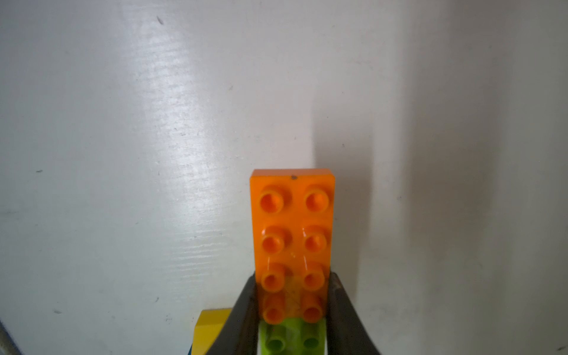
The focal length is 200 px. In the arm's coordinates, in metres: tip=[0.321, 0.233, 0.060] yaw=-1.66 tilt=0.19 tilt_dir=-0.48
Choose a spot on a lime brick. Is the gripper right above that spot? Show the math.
Lime brick: at (291, 337)
Going straight down, the gripper lands at: (288, 288)
Gap right in the picture ≈ 0.001 m
Gap up in the picture ≈ -0.018 m
Picture right, in the arm's axes = (cos(yaw), sin(yaw)) = (cos(-1.66), sin(-1.66)) = (-0.089, -0.996)
Picture up, in the arm's axes = (-sin(yaw), cos(yaw)) = (0.996, -0.089)
Move = gap right · picture right + gap up · picture up = 0.001 · (-0.089, -0.996) + (-0.018) · (0.996, -0.089) = (-0.018, 0.001) m
Target = tip + move = (0.321, 0.233) + (-0.018, 0.001) = (0.303, 0.234) m
Distance to move = √((-0.018)² + 0.001²) = 0.018 m
Lined up (within 0.02 m)? 0.018 < 0.02, so yes
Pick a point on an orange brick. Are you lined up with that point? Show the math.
Orange brick: at (291, 214)
Going straight down, the gripper lands at: (288, 288)
Gap right in the picture ≈ 0.001 m
Gap up in the picture ≈ 0.039 m
Picture right, in the arm's axes = (cos(yaw), sin(yaw)) = (cos(-1.66), sin(-1.66)) = (-0.089, -0.996)
Picture up, in the arm's axes = (-sin(yaw), cos(yaw)) = (0.996, -0.089)
Move = gap right · picture right + gap up · picture up = 0.001 · (-0.089, -0.996) + 0.039 · (0.996, -0.089) = (0.039, -0.004) m
Target = tip + move = (0.321, 0.233) + (0.039, -0.004) = (0.360, 0.229) m
Distance to move = √(0.039² + (-0.004)²) = 0.039 m
Lined up (within 0.02 m)? 0.039 ≥ 0.02, so no
